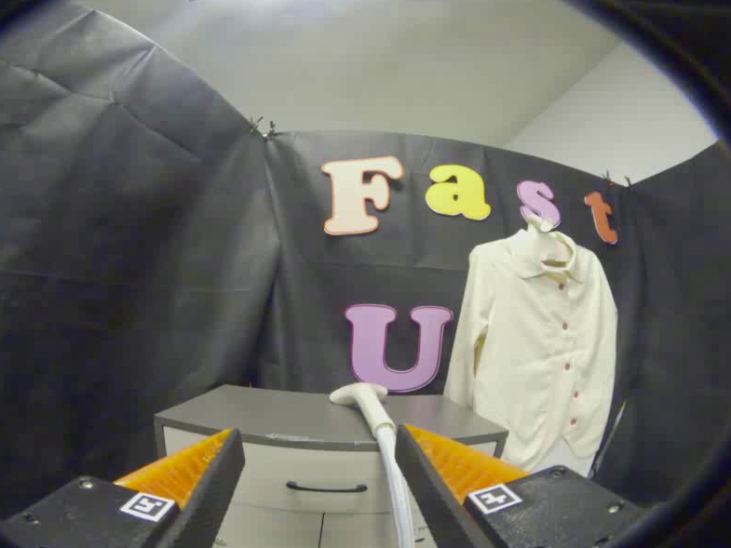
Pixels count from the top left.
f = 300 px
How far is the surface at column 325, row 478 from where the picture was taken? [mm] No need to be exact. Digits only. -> 328
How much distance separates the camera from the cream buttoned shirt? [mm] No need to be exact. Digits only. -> 535
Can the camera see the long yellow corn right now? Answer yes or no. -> No.
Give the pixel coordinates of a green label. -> No green label in this image.
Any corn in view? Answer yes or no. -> No.
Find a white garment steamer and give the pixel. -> column 362, row 396
